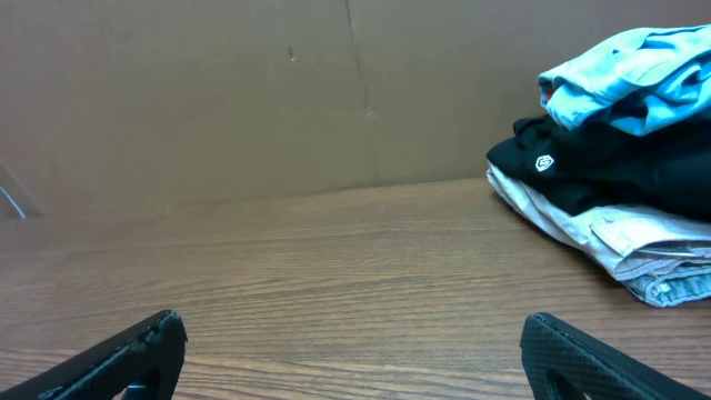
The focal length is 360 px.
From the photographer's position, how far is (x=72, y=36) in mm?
598

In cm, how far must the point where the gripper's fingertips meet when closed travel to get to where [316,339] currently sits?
27.2

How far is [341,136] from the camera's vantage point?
0.613m

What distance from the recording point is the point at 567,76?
0.351 m

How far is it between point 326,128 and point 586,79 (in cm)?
38.4

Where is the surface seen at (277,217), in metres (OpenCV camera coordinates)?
(-0.127, 0.032, 0.609)

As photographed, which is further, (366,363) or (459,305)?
(459,305)

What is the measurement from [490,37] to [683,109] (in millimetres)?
288

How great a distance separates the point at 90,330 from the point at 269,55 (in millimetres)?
444

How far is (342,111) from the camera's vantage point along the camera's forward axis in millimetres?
592

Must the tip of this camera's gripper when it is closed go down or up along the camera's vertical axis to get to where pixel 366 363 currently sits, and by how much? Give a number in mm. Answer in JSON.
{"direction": "down", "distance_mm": 108}

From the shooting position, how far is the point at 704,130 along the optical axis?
28.1 cm

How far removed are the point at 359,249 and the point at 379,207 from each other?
0.119 m

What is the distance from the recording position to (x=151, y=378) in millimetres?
82

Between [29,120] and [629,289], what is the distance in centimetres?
98.9

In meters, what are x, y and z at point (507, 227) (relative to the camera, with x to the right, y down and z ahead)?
(0.197, 0.036, 0.457)

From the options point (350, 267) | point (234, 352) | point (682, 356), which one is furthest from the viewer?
point (350, 267)

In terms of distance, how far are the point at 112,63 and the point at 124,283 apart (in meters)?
0.378

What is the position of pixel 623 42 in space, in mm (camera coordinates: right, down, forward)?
(255, -146, 335)

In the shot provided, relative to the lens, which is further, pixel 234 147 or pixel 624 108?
pixel 234 147

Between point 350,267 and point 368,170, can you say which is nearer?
point 350,267

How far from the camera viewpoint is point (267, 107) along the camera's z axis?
608 millimetres

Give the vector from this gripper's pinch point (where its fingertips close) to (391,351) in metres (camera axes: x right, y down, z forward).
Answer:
(0.035, 0.100, 0.221)

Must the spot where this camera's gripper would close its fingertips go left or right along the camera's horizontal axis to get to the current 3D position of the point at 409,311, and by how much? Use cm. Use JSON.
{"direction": "right", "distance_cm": 5.7}

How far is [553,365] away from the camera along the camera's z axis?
0.266 ft

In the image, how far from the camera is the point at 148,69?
0.607 meters

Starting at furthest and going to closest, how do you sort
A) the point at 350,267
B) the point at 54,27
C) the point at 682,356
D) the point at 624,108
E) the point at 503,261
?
the point at 54,27
the point at 350,267
the point at 503,261
the point at 624,108
the point at 682,356
